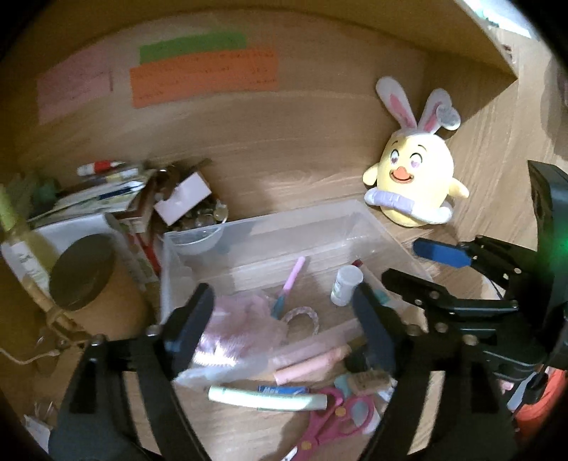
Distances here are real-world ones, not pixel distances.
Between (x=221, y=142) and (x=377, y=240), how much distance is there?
0.257 metres

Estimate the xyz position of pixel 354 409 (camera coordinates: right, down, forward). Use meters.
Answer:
(0.064, 0.161, 0.139)

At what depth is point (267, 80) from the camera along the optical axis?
0.254m

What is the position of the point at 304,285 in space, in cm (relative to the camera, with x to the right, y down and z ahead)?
(2.6, 7.1, 27.2)

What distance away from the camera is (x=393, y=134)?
0.335 metres

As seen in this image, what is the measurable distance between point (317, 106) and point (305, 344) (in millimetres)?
324

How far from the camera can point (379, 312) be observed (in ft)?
0.274

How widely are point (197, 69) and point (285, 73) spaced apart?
0.125 meters

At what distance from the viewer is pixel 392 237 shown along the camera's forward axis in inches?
9.41

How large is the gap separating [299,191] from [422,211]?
8.62 inches

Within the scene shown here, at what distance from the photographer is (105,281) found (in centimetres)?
13.3

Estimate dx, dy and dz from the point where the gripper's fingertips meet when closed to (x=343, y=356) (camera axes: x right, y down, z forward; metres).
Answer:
(0.062, 0.096, 0.061)

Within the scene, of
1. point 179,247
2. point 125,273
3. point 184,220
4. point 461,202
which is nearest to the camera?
point 125,273

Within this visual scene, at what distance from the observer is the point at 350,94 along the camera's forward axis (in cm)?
30.3

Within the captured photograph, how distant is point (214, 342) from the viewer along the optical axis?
5.01 inches

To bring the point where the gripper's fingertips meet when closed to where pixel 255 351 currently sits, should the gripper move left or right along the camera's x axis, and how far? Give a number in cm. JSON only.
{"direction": "left", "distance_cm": 1.9}

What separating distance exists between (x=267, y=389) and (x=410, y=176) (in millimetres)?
353

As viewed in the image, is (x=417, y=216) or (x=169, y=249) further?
(x=417, y=216)

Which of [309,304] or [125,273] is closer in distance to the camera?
[125,273]

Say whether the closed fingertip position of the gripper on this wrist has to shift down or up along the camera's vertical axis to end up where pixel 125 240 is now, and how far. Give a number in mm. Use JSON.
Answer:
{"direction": "up", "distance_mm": 23}

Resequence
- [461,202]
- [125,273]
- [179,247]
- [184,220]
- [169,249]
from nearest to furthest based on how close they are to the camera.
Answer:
[125,273] → [169,249] → [179,247] → [184,220] → [461,202]

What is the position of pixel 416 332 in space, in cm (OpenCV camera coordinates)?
(5.3, 4.1, 6.8)

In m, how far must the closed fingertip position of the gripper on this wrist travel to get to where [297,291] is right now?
0.142

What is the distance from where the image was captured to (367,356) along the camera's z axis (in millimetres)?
174

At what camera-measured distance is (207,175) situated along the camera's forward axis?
31.3cm

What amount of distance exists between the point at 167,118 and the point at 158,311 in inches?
10.00

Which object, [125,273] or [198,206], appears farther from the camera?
[198,206]
